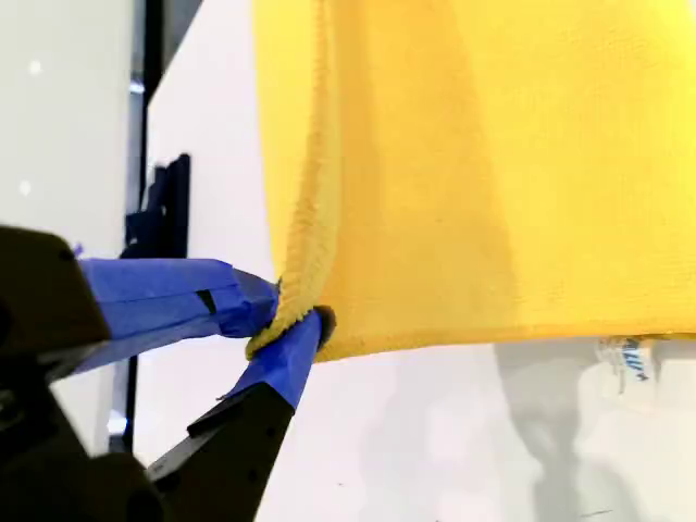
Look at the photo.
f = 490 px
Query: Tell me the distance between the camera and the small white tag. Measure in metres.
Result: 0.216m
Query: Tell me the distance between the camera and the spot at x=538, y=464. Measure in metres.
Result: 0.248m
